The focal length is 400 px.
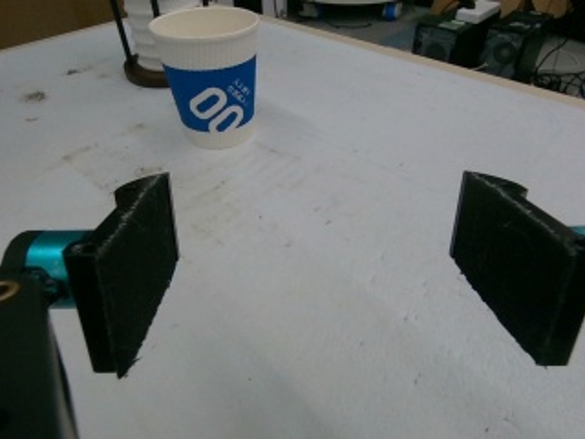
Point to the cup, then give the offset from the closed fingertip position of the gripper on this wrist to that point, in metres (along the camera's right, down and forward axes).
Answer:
(211,77), offset (-0.064, -0.107, 0.169)

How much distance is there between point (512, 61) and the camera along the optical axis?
1511 millimetres

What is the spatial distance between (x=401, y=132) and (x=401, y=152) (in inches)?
1.29

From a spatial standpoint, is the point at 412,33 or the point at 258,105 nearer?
the point at 258,105

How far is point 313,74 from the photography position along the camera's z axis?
440 mm

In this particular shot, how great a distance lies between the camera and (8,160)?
32.0 cm

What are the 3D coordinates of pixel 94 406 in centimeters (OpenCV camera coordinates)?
(-8.7, 8.3, 17.2)

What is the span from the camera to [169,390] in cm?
17.8

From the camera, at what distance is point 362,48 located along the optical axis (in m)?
0.493

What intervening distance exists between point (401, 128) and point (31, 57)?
0.469 metres

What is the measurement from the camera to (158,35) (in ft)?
0.883

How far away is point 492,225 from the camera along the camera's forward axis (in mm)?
92

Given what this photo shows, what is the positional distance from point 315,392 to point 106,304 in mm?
128

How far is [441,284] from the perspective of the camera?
22.0 centimetres

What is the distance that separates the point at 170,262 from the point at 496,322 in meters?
0.170

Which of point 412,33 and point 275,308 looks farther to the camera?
point 412,33

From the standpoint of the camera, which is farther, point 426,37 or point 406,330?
point 426,37

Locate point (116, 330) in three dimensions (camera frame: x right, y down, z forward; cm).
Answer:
(-3.4, 2.1, 7.6)
